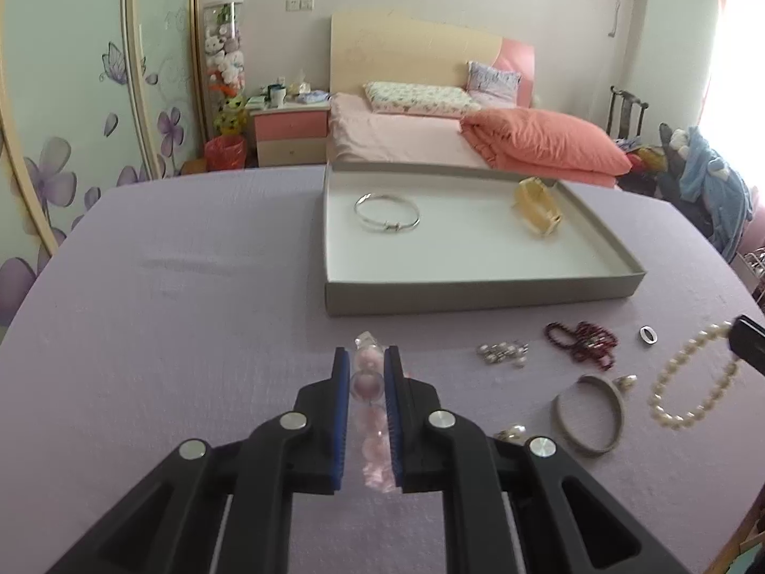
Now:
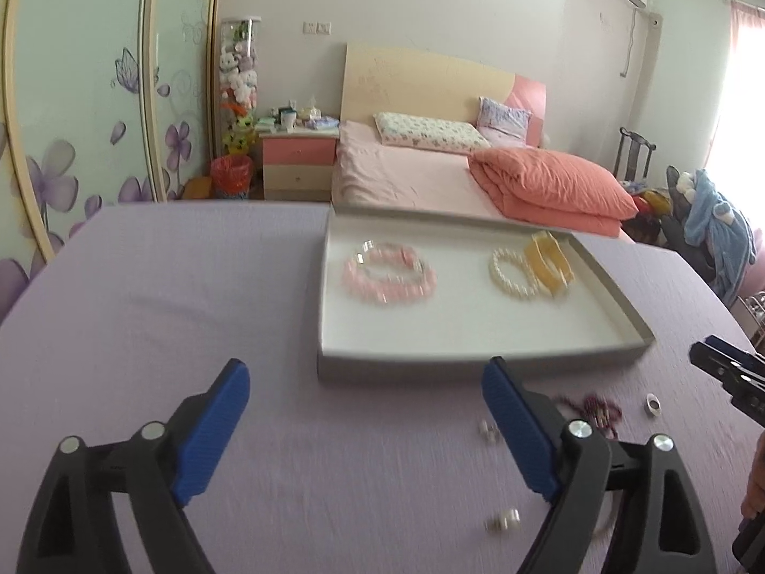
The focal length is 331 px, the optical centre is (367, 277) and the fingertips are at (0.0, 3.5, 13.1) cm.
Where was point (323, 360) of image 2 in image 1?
[330, 289]
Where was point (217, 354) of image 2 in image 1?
[232, 300]
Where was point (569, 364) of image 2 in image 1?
[563, 295]
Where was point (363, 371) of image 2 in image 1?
[368, 297]
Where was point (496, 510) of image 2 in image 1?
[501, 426]
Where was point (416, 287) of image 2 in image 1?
[414, 228]
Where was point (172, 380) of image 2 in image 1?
[193, 327]
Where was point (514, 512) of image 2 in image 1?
[519, 427]
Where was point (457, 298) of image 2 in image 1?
[453, 237]
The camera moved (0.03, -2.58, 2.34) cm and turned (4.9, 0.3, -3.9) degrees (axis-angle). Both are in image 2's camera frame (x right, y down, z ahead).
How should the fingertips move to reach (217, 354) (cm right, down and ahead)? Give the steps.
Match in image 1: (232, 300)
Lens distortion: too large to triangulate
Depth by eye ≈ 22.4 cm
Right of the camera ≈ -11.2 cm
Down from the camera ≈ 5.8 cm
Offset = (right, down, depth) - fingertips = (-11.2, 5.8, 22.4) - (0.0, 3.5, 13.1) = (-11.2, 2.3, 9.3) cm
If I closed now, would that point be between the fingertips? no
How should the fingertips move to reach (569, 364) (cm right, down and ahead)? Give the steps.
Match in image 1: (563, 295)
Lens distortion: too large to triangulate
Depth by eye ≈ 22.7 cm
Right of the camera ≈ 16.6 cm
Down from the camera ≈ 7.2 cm
Offset = (right, down, depth) - fingertips = (16.6, 7.2, 22.7) - (0.0, 3.5, 13.1) = (16.6, 3.7, 9.6) cm
If I closed now, would that point be between the fingertips? no
